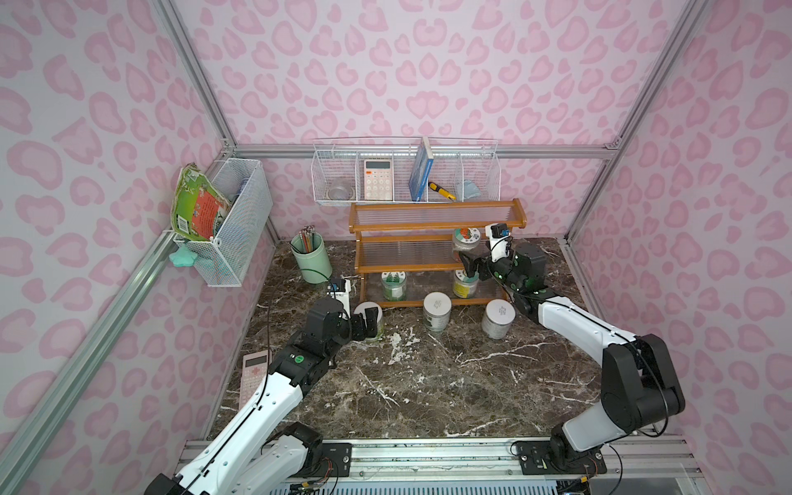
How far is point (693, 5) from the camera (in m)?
0.701
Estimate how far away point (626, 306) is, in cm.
97.8
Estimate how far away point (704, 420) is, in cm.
72.7
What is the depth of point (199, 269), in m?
0.768
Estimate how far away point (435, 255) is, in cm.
112.9
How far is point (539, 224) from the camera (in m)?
1.230
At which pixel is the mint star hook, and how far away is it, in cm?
(184, 257), 63.7 cm
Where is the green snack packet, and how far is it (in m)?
(199, 206), 0.752 m
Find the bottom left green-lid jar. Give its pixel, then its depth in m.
(393, 283), 0.972 m
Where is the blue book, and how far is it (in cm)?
(419, 174), 90.5 cm
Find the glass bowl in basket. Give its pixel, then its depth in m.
(336, 192), 0.980 m
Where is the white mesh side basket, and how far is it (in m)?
(222, 260), 0.740 m
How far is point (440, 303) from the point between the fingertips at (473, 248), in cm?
19.1
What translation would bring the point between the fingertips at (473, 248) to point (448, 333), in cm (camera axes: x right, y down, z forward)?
-5.7, 26.1, 9.8
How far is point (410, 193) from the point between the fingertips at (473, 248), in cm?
29.2
